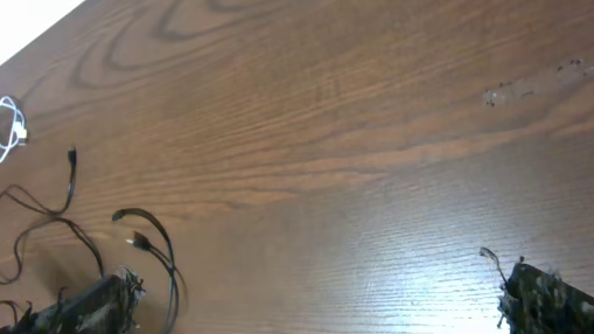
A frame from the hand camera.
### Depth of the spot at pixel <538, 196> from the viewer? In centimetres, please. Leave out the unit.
30.8

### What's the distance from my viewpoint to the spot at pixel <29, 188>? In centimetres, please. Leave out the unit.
68.6

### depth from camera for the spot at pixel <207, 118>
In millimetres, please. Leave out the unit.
469

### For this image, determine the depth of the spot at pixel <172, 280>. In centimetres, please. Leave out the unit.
53.2

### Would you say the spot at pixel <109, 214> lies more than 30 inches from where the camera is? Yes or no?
no

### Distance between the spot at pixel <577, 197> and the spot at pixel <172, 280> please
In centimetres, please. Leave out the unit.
48.2

